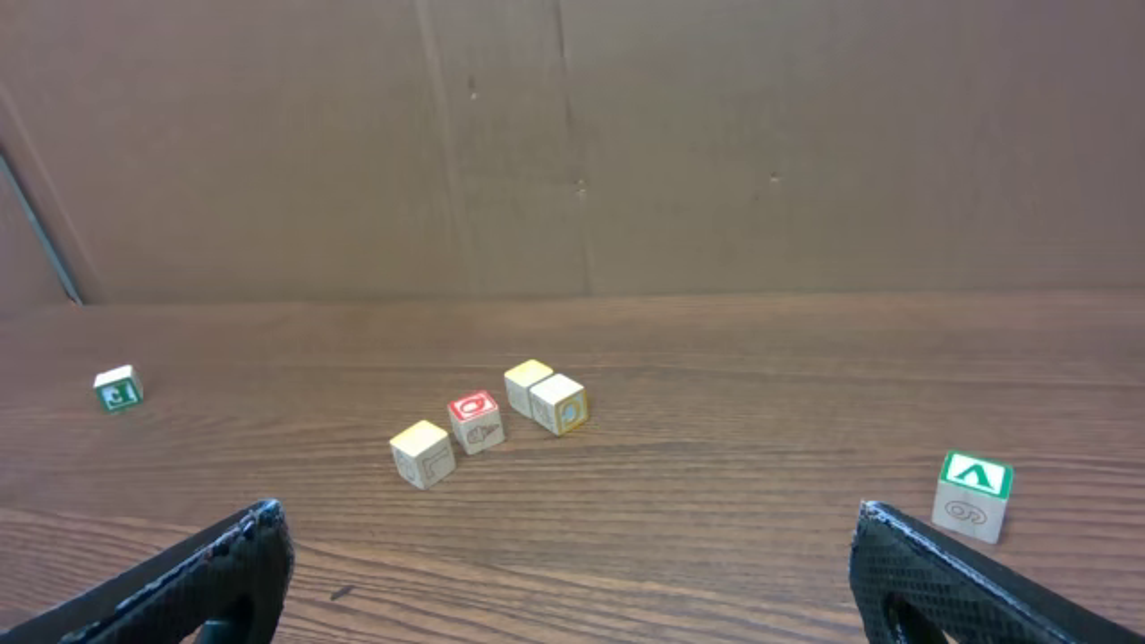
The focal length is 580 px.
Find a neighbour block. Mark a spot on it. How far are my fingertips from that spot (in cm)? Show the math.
Where the fingertips would meet: pixel (566, 532), depth ≈ 9.5 cm
Neighbour block: pixel (419, 446), depth ≈ 38.2 cm
Ahead = object depth - fingertip depth = 38.2 - 9.5 = 28.7 cm
Right of the fingertips ≈ -9.7 cm
Down from the fingertips ≈ 4.9 cm
Total distance = sqrt(ahead^2 + right^2 + down^2) = sqrt(28.7^2 + (-9.7)^2 + 4.9^2) = 30.7 cm
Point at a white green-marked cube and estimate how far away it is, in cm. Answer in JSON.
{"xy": [975, 480], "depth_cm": 28.6}
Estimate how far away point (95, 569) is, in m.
0.361
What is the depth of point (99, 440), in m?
0.500
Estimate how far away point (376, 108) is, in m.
0.627
